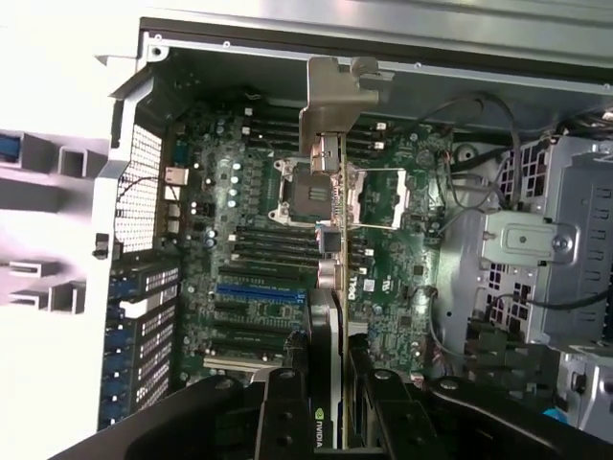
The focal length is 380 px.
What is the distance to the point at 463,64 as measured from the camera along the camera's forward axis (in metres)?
0.272

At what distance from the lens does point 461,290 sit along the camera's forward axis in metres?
0.438

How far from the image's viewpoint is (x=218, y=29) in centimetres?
26.8

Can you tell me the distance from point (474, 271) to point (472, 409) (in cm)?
38.1

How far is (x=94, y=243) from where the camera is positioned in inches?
10.79

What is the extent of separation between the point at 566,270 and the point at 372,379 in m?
0.326

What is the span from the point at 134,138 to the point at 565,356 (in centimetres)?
39.0

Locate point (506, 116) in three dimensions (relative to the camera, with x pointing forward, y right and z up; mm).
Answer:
(355, 191, 112)

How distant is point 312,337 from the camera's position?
0.138 meters

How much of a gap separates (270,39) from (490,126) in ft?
0.858

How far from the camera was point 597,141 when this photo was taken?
34.6cm

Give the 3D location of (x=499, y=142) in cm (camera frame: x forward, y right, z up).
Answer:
(43.3, 22.4, 10.7)

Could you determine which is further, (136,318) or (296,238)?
(296,238)

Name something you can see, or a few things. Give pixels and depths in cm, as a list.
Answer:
- gpu (330, 278): 15.5 cm
- motherboard (249, 249): 42.0 cm

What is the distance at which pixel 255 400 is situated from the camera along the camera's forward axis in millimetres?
101

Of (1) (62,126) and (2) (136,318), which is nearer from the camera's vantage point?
(2) (136,318)

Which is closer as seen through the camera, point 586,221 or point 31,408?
point 586,221

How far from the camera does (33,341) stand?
1.455 ft
